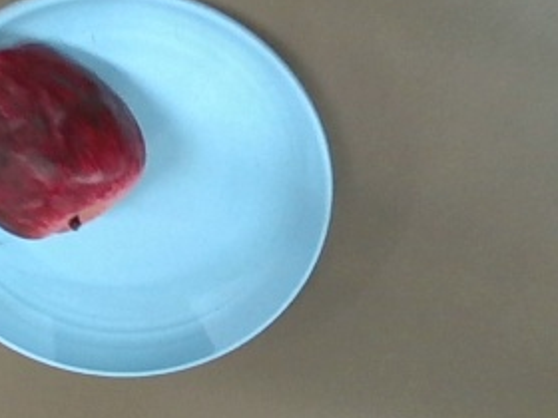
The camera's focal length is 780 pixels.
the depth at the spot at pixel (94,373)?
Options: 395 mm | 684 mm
395 mm
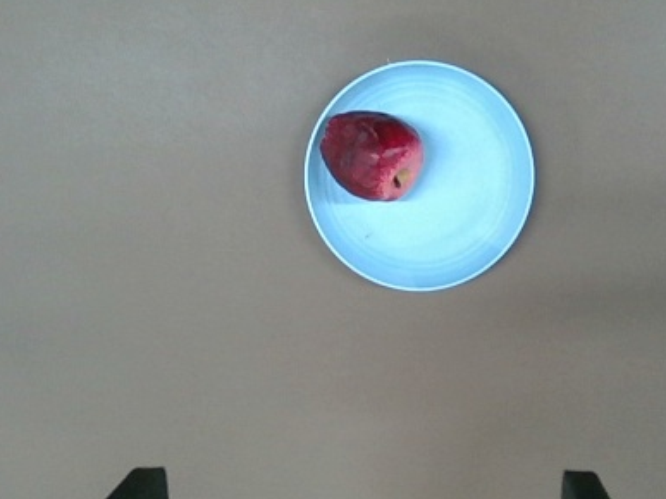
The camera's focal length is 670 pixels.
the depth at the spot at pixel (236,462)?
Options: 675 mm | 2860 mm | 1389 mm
675 mm
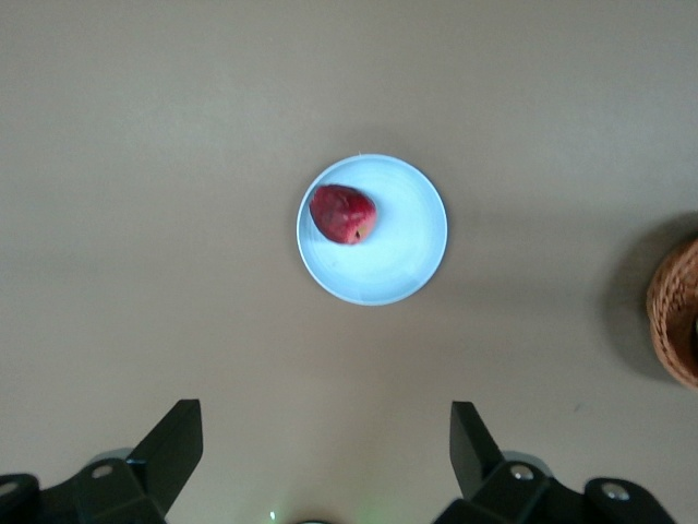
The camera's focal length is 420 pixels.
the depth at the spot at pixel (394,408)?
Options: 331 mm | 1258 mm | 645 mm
645 mm
